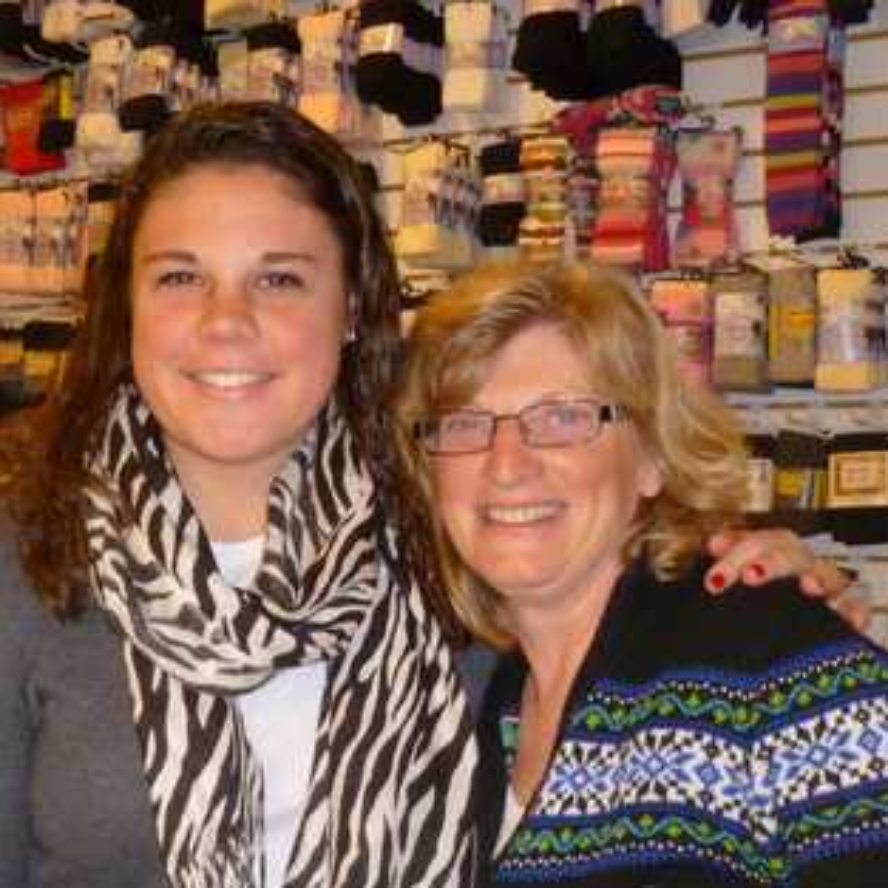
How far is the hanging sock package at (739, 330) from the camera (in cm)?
356.8
